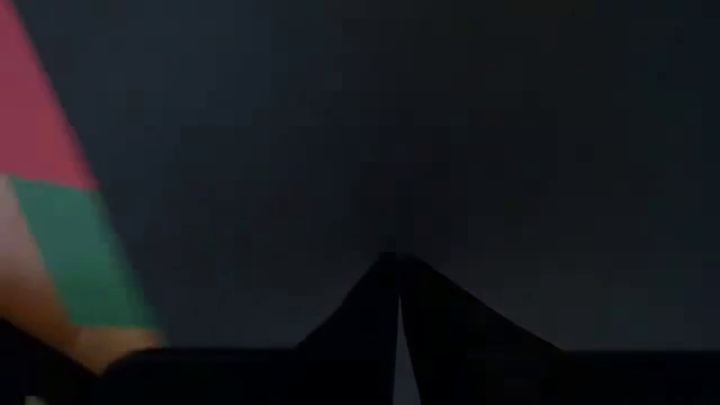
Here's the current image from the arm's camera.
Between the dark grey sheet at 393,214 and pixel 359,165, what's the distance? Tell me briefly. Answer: Best guess: 2.0 cm.
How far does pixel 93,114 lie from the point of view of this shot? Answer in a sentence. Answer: I'd estimate 11.7 cm.
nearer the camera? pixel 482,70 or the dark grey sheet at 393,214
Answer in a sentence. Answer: Pixel 482,70 is in front.
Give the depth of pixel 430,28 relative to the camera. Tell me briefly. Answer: 9.5 cm.
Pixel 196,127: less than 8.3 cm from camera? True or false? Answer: False.
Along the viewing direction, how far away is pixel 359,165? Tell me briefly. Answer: Close to 11.3 cm.
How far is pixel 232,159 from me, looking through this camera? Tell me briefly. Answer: About 11.6 cm from the camera.
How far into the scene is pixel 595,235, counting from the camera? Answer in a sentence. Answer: Pixel 595,235 sits about 11.4 cm away.
